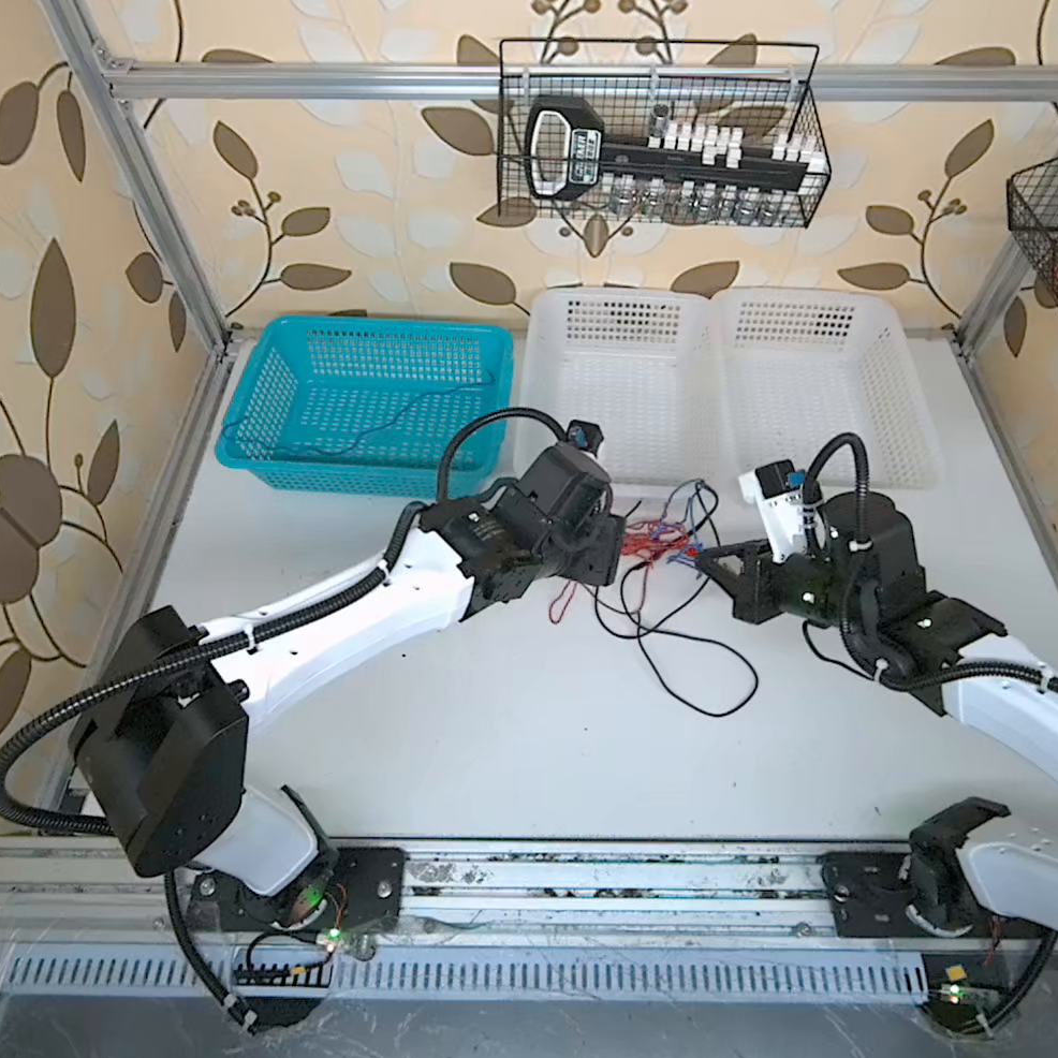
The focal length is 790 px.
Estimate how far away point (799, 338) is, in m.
1.166
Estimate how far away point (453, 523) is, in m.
0.591
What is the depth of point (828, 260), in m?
1.149
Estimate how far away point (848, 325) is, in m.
1.147
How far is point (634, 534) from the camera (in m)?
0.986
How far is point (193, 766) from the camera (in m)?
0.412
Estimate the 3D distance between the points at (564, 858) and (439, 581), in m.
0.416
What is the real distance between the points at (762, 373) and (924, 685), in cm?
64.6
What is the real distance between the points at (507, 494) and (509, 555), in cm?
7.2
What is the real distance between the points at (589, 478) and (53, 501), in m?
0.643
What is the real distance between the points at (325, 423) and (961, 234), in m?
0.936
